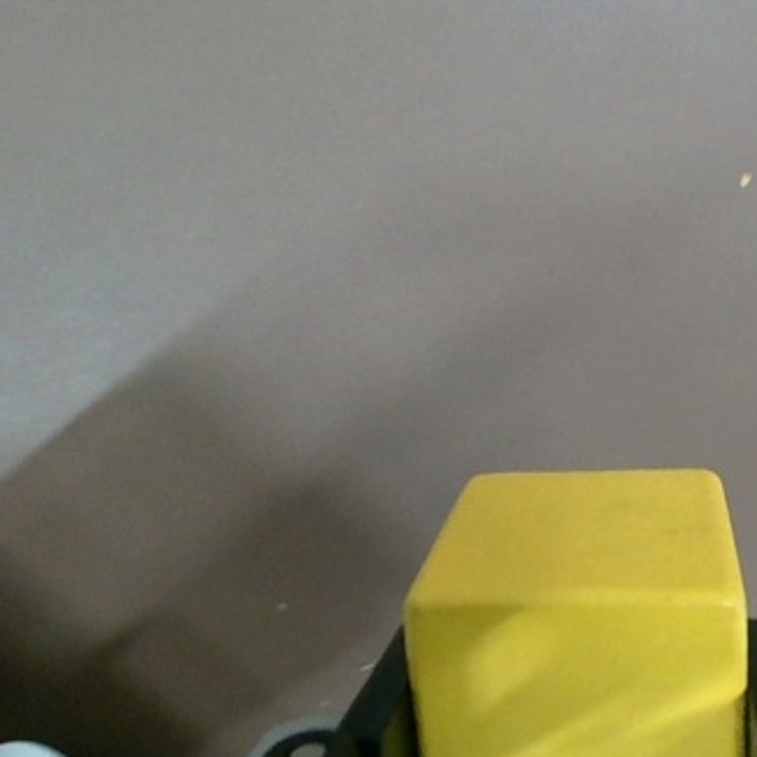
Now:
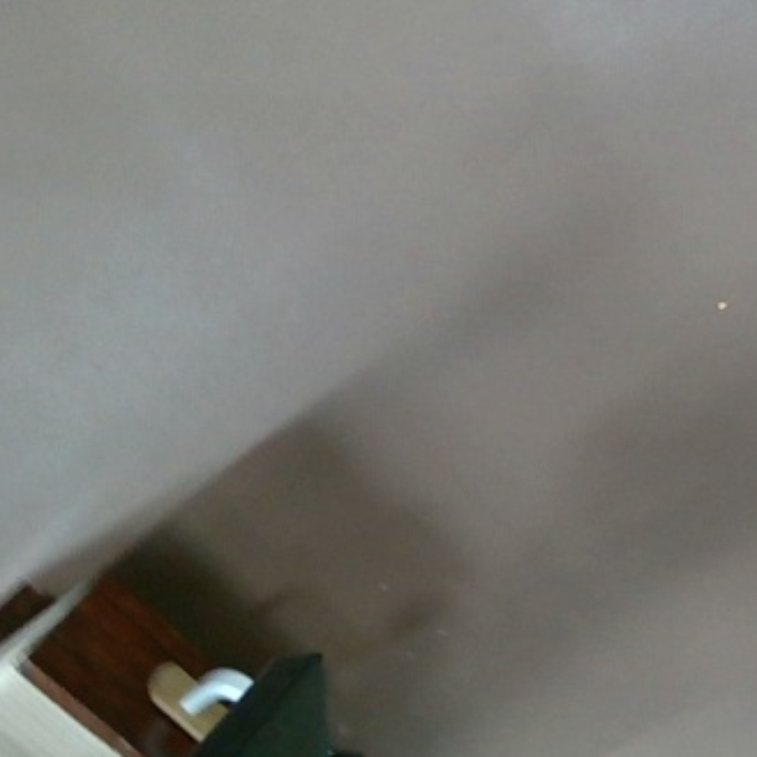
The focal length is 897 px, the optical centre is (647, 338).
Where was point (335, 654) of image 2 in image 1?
[221, 706]
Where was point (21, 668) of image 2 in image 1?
out of view
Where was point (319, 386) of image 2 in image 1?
[177, 314]
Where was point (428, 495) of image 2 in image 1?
[340, 468]
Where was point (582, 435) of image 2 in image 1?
[556, 372]
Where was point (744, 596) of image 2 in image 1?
out of view
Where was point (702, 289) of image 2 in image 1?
[719, 156]
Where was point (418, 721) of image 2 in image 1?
out of view
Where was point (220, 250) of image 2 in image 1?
[19, 109]
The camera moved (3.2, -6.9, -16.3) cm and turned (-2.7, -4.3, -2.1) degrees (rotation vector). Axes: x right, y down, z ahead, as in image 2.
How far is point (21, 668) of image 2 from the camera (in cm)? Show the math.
Match in image 1: out of view, so can't triangulate
Depth ≈ 43.5 cm
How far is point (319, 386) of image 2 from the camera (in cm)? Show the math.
Match in image 1: (177, 314)
Lens distortion: small
Without the rotation = (177, 314) rotated by (2.7, 4.3, 2.1) degrees = (260, 258)
Disparity in y = 258 - 386 = -128 px
Pixels from centre = 258 - 338 = -80 px
Depth = (focal length × move down - pixels from centre × move ahead) / disparity = (897 × (-6.9) - (-80) × (-16.3)) / (-128) = (-6189.3 - 1304) / (-128) = -7493.3 / (-128) = 58.5 cm
